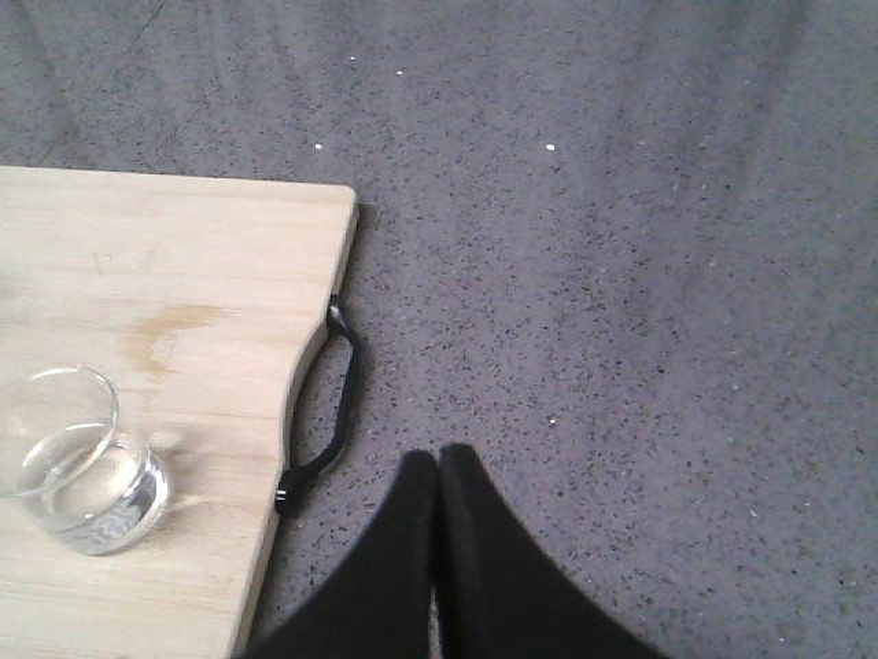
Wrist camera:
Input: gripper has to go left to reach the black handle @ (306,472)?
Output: yes
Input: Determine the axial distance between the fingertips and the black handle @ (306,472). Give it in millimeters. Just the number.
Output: 141
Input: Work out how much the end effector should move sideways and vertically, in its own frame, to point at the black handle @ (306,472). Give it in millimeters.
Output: 56 to the left, 89 down
